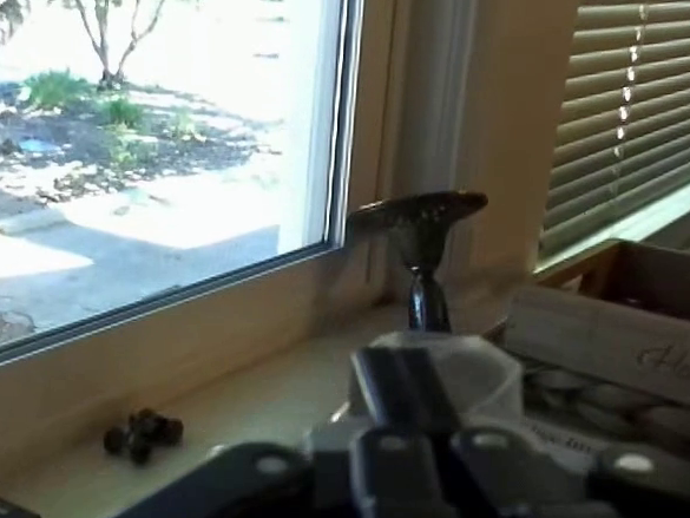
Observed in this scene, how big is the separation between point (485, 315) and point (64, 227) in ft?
1.08

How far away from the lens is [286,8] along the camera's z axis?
563 mm

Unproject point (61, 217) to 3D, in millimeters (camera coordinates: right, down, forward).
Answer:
(-150, -22, 444)

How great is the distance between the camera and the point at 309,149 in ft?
1.98

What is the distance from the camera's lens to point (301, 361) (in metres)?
0.56

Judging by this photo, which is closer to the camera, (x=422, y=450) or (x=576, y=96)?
(x=422, y=450)

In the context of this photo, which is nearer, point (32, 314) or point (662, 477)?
point (662, 477)

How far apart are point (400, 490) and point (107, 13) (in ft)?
1.30

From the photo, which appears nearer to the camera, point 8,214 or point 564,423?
point 8,214

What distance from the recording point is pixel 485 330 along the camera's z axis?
0.61 m

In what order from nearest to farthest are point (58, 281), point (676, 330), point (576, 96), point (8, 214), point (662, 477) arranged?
point (662, 477) → point (8, 214) → point (58, 281) → point (676, 330) → point (576, 96)

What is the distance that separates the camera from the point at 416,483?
11.3 cm

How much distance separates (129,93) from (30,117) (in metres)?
0.07

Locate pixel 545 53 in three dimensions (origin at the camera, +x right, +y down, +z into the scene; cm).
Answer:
(14.9, -15.5, 69.4)

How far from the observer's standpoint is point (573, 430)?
54.2cm

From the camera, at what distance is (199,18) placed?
0.50m

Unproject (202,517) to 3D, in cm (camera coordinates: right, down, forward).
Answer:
(-1.8, 3.2, 10.4)

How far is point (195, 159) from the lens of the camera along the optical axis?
522 mm

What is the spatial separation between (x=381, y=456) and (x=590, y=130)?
0.76m

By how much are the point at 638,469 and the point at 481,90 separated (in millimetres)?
526

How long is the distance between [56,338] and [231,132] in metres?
0.18

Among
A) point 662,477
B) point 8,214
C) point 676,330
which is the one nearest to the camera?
point 662,477

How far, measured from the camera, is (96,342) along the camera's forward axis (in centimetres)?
44.5
